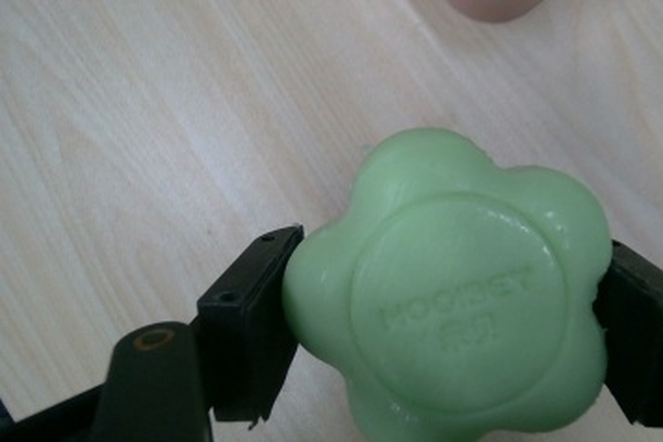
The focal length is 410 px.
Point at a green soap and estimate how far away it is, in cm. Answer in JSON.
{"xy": [441, 283], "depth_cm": 6.6}
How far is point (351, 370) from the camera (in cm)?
7.1
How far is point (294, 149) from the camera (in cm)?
14.6
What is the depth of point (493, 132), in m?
0.15
